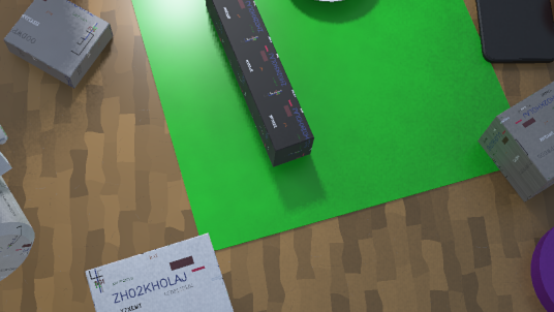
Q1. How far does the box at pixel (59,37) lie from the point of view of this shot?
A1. 833 millimetres

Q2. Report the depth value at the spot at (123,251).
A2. 790 millimetres

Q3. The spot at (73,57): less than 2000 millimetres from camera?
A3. Yes

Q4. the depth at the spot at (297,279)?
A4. 790 millimetres

